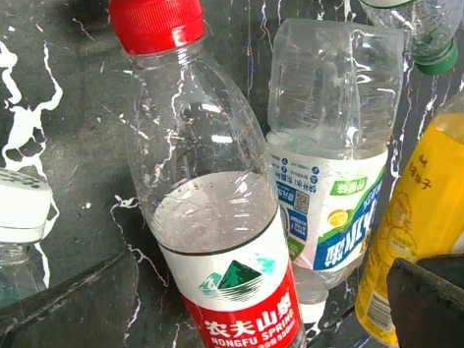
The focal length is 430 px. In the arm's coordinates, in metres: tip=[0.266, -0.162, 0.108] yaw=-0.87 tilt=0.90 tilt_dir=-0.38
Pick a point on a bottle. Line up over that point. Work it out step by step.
Bottle: at (195, 137)
Going straight down, the gripper lands at: (186, 224)
Gap right in the picture ≈ 0.005 m
Gap up in the picture ≈ 0.036 m
Picture right, in the arm's axes = (cos(yaw), sin(yaw)) = (cos(-0.87), sin(-0.87)) = (0.645, -0.764)
Picture up, in the arm's axes = (-sin(yaw), cos(yaw)) = (0.764, 0.645)
Move = gap right × picture right + gap up × picture up = 0.005 × (0.645, -0.764) + 0.036 × (0.764, 0.645) = (0.031, 0.019) m
Goal = tip + move = (0.266, -0.162) + (0.031, 0.019) = (0.297, -0.143) m
Distance to move = √(0.031² + 0.019²) = 0.036 m
Already lined up (within 0.02 m)? 0.036 ≥ 0.02, so no
